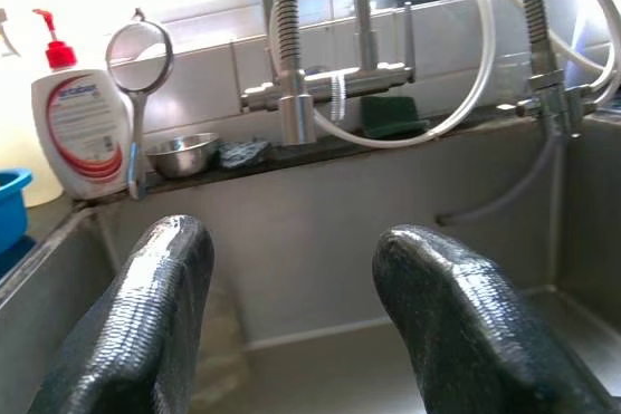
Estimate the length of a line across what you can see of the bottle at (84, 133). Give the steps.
True span ≈ 16.1 cm
Edge pixels: (65, 44), (98, 196)
Span in pixels = √((98 - 65)² + (196 - 44)²) = 156 px
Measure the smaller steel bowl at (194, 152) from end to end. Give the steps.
True span ≈ 7.6 cm
Edge pixels: (153, 167), (218, 145)
Span in pixels = √((218 - 153)² + (167 - 145)²) = 69 px
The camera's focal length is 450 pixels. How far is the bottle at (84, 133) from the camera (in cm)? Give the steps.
Depth = focal length · true span / span in pixels = 450 · 16.1 / 156 = 46.4 cm
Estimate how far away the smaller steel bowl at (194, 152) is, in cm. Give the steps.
Depth = focal length · true span / span in pixels = 450 · 7.6 / 69 = 49.6 cm
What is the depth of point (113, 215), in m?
0.496
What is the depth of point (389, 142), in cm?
47.0
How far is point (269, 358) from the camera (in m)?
0.550
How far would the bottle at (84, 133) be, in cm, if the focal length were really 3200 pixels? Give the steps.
Depth = focal length · true span / span in pixels = 3200 · 16.1 / 156 = 330.3 cm
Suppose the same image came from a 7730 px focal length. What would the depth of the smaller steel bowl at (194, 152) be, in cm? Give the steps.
Depth = focal length · true span / span in pixels = 7730 · 7.6 / 69 = 851.4 cm
